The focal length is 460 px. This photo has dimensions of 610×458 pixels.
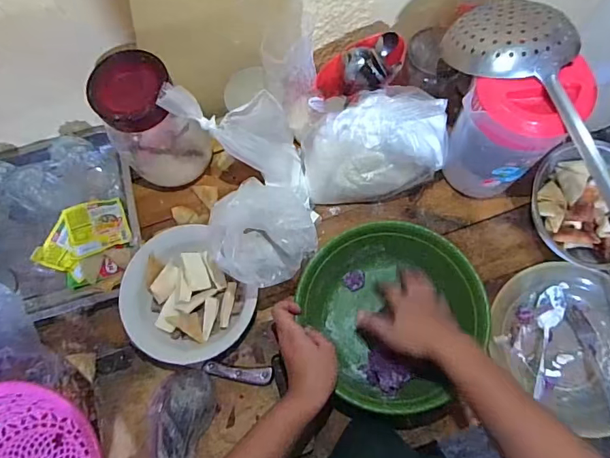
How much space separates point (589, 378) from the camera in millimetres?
617

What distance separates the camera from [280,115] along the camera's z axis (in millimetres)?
634

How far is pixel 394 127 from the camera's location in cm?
60.0

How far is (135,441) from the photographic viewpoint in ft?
2.006

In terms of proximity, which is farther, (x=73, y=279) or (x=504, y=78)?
(x=73, y=279)

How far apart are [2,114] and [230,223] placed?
41.3 cm

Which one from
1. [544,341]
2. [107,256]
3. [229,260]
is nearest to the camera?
[229,260]

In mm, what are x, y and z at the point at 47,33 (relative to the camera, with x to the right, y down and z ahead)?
(-327, -248, 578)

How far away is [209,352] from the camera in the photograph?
0.619 metres

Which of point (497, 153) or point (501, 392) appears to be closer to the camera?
point (501, 392)

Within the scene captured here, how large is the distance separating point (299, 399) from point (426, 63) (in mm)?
476

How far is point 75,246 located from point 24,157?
18.1 cm

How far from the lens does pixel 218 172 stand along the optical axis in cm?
74.4

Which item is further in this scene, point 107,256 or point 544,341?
point 107,256

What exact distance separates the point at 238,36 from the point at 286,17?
7.2cm

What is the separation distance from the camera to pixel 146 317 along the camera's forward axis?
24.95 inches

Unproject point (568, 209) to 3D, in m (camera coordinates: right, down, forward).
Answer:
(0.360, -0.026, 0.622)

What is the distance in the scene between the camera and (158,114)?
22.28 inches

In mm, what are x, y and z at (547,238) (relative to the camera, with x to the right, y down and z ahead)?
(329, 13, 619)

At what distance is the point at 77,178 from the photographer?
740mm

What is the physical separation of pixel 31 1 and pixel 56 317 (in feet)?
1.384

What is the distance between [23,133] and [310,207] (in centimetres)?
46.9

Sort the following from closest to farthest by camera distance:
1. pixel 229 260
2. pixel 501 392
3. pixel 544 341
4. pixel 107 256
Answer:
pixel 501 392 < pixel 229 260 < pixel 544 341 < pixel 107 256
